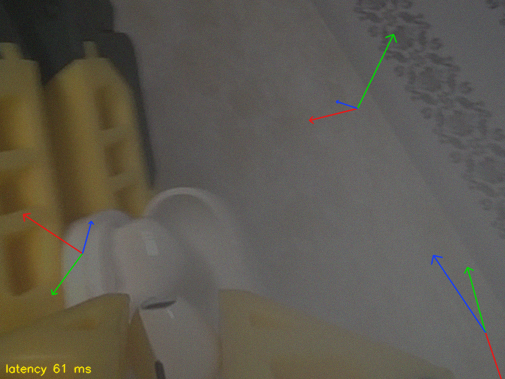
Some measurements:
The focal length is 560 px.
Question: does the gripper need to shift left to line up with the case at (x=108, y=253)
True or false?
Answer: True.

